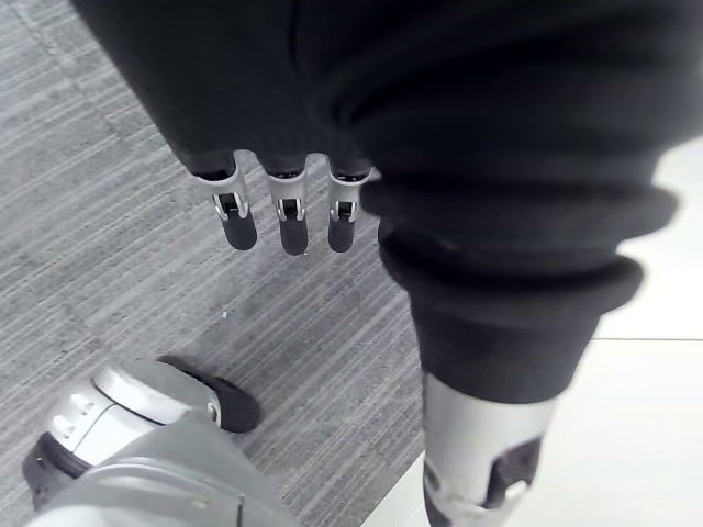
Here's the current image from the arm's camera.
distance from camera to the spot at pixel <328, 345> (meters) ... 0.581
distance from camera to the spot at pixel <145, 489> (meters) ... 0.147
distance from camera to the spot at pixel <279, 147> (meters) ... 0.082
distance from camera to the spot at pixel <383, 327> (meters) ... 0.614
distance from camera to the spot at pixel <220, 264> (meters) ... 0.535
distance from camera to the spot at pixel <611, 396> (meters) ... 0.502
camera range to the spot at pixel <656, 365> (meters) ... 0.495
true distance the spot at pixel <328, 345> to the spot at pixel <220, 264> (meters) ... 0.226
